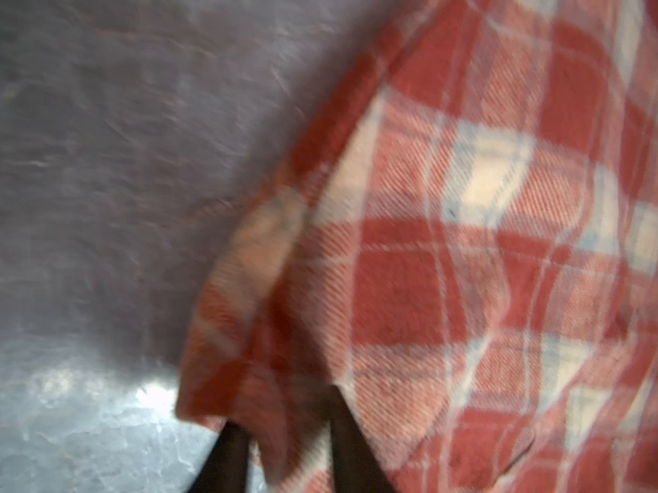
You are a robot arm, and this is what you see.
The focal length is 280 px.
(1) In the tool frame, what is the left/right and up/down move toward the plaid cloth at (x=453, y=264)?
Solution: 0.07 m to the right, 0.03 m up.
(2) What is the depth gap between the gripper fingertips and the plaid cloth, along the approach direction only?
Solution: 0.03 m.
